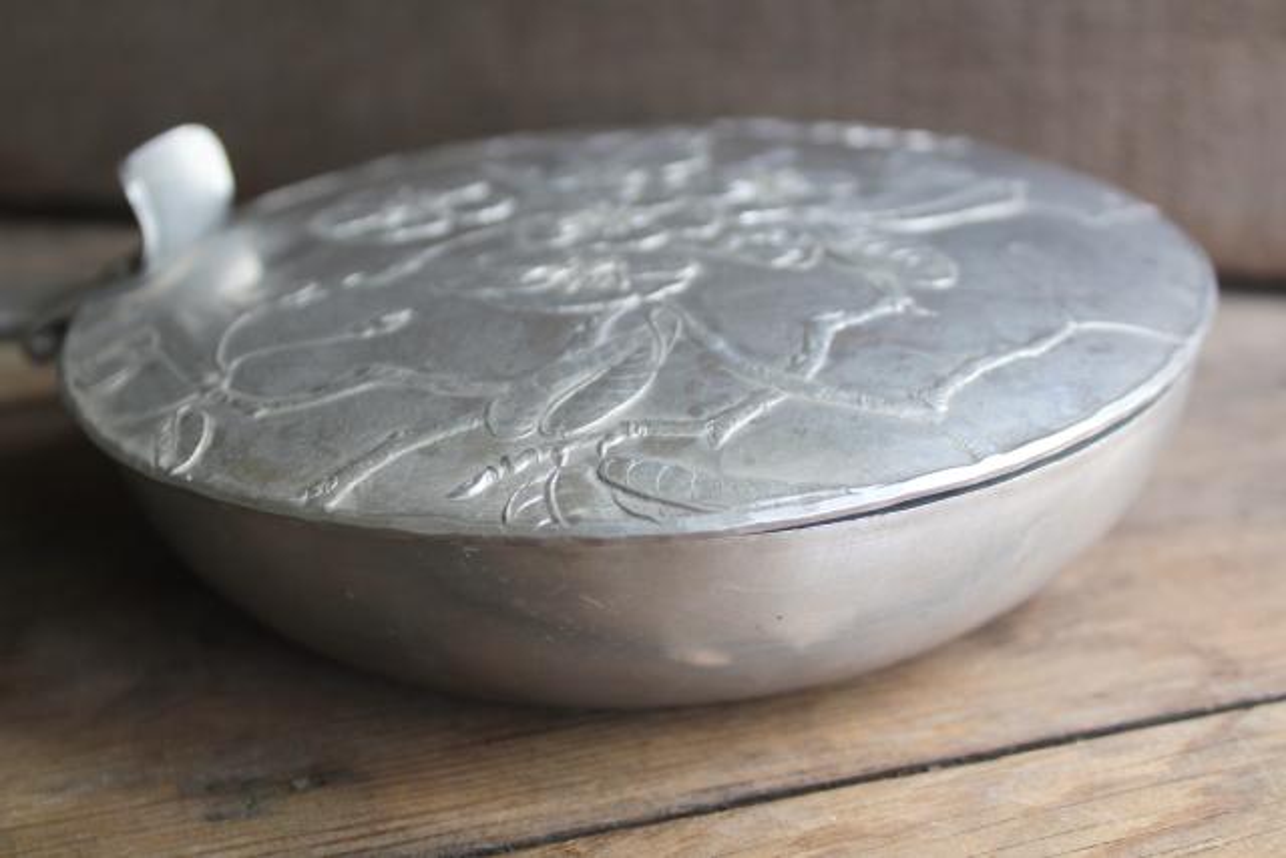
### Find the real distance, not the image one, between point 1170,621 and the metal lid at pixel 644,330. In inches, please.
I'd say 4.2 inches.

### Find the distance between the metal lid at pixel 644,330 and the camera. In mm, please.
It's 345 millimeters away.

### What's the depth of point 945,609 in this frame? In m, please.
About 0.328 meters from the camera.

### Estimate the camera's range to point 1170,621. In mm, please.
The depth is 374 millimeters.

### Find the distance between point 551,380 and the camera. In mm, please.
The camera is 332 millimeters from point 551,380.

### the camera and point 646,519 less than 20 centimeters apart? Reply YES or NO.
NO.

